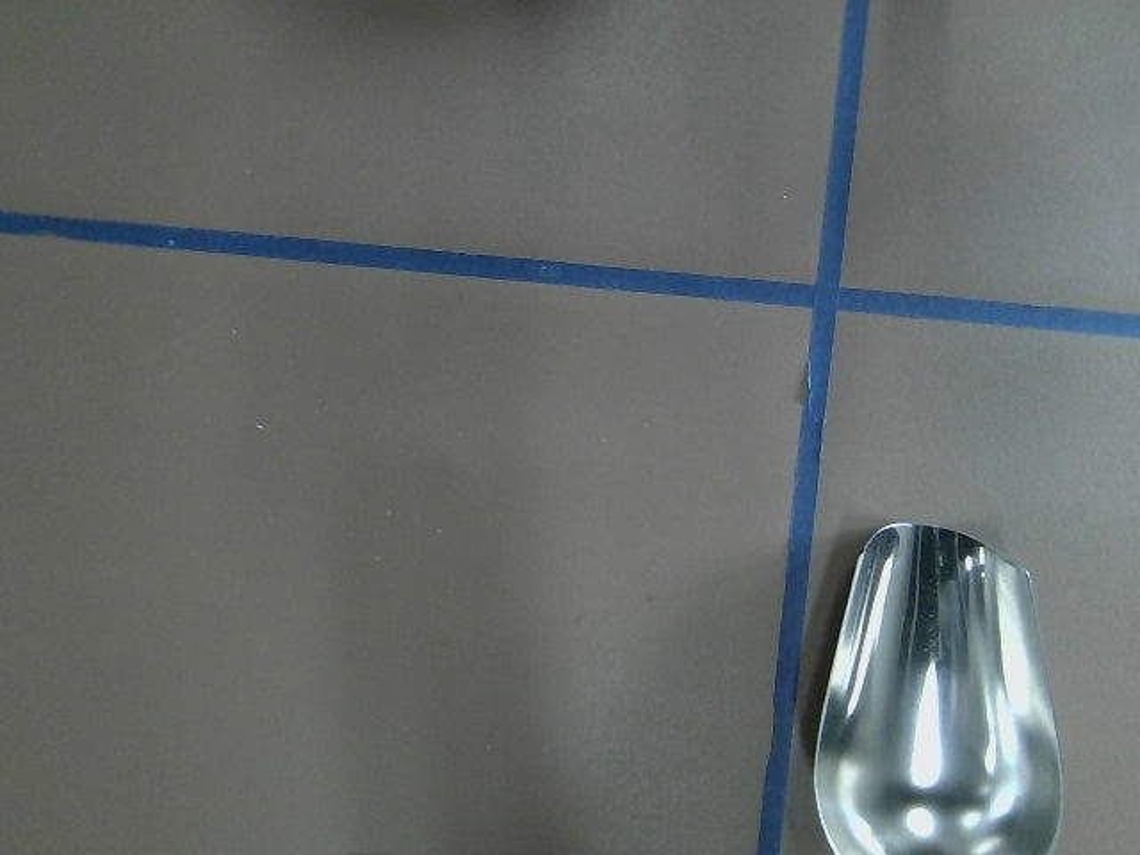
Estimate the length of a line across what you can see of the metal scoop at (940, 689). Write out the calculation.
Actual size ≈ 9.1 cm
Endpoints: (827, 689), (1048, 689)
Size in pixels = 1048 - 827 = 221 px
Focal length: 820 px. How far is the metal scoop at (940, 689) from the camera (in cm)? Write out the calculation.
Distance = focal length · actual size / size in pixels = 820 · 9.1 / 221 = 33.8 cm
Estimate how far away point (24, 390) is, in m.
0.362
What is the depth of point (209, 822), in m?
0.363
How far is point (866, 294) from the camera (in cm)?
35.2
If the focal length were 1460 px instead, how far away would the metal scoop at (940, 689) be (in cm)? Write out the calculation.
Distance = focal length · actual size / size in pixels = 1460 · 9.1 / 221 = 60.1 cm
